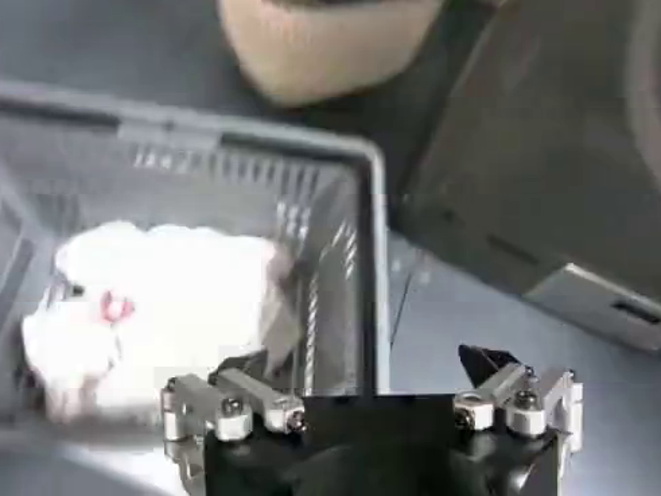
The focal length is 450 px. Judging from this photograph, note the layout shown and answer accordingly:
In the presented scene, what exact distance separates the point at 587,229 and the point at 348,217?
28.3cm

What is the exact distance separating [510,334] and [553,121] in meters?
0.357

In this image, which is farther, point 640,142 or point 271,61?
point 271,61

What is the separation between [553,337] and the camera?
67.0 centimetres

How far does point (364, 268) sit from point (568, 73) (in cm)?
25.3

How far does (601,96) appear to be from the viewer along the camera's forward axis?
38.2cm

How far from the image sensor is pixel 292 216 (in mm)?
516

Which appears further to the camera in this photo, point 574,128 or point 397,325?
point 397,325

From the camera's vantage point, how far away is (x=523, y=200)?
508 mm

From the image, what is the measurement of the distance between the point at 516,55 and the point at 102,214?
48.3cm

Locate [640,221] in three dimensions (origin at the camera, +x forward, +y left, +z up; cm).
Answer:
(47.2, -33.9, 2.9)

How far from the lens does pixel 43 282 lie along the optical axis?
1.771ft

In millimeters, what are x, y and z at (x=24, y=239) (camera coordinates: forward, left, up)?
(523, 354, 10)

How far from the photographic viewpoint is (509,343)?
0.657 m

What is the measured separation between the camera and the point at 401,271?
2.199 feet

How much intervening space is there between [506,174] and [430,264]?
0.232 m

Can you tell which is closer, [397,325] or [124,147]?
[124,147]

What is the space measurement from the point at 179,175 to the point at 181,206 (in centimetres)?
4.9

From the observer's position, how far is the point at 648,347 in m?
0.660

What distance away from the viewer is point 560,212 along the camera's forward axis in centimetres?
50.2

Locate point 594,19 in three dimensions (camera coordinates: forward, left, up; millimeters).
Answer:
(342, -209, 180)
